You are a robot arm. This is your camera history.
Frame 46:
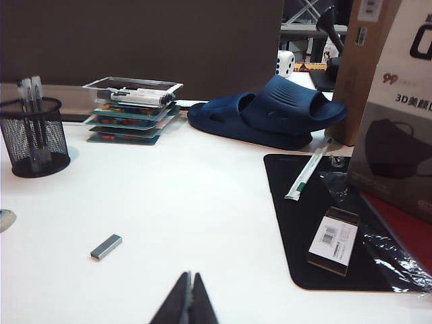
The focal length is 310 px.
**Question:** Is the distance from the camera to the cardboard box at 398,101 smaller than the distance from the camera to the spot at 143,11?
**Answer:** yep

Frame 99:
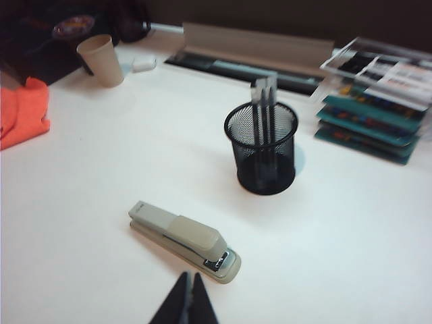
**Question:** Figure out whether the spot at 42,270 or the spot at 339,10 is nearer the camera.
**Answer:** the spot at 42,270

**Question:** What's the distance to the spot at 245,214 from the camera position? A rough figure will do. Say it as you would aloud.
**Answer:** four hundred four millimetres

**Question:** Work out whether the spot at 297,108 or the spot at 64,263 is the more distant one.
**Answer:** the spot at 297,108

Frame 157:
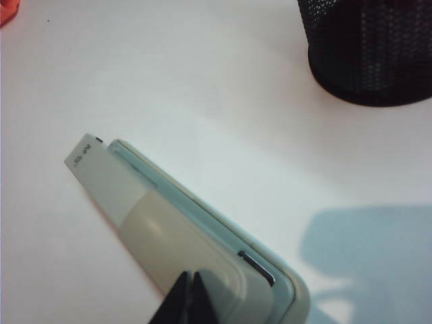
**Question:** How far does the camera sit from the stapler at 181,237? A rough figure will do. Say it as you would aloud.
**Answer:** one hundred seventeen millimetres

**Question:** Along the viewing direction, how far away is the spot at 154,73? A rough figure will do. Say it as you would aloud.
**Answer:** two hundred twenty-two millimetres

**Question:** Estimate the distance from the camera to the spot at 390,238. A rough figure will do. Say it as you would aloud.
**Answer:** one hundred twenty-three millimetres

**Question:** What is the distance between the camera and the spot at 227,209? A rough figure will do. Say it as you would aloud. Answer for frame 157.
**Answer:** one hundred fifty-seven millimetres

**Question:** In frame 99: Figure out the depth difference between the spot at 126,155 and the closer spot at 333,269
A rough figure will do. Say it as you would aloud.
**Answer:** one hundred ninety-two millimetres

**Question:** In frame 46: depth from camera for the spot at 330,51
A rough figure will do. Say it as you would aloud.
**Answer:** one thousand one hundred ninety-six millimetres

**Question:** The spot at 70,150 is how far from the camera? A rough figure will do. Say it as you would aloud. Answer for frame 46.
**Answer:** five hundred forty-seven millimetres

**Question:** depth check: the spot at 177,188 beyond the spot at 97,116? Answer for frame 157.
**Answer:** nope

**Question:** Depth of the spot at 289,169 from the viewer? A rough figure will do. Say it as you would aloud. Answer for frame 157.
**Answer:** one hundred fifty-one millimetres

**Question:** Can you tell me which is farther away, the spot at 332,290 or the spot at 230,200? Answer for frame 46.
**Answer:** the spot at 230,200

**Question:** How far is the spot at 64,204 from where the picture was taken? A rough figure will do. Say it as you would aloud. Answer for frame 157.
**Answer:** two hundred nine millimetres

